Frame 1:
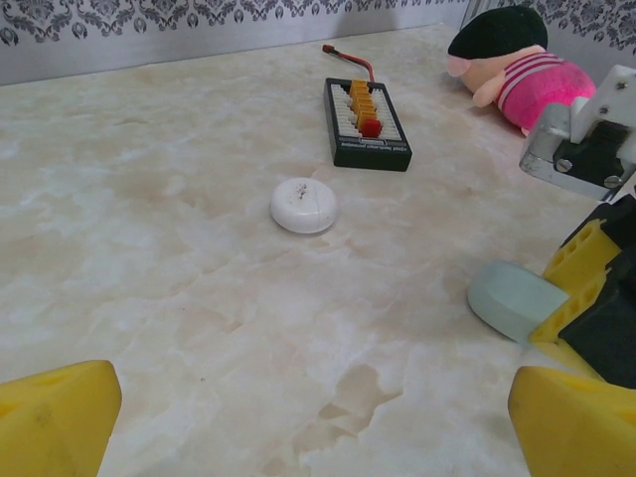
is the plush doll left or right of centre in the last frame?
right
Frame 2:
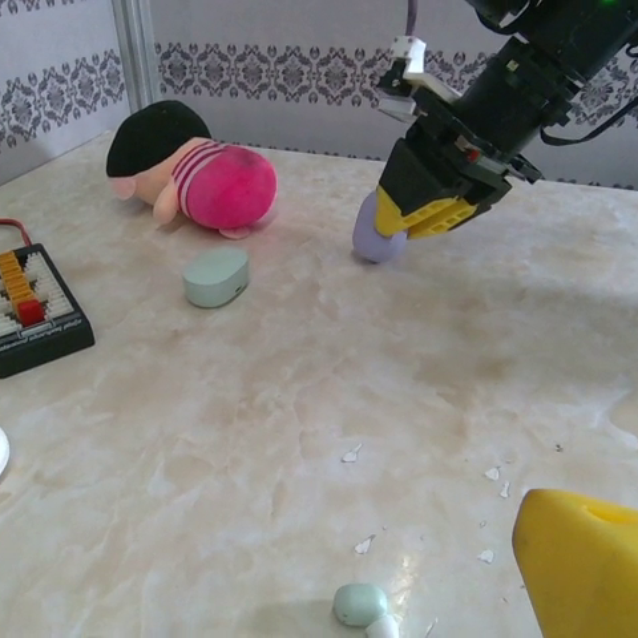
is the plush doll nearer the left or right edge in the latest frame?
left
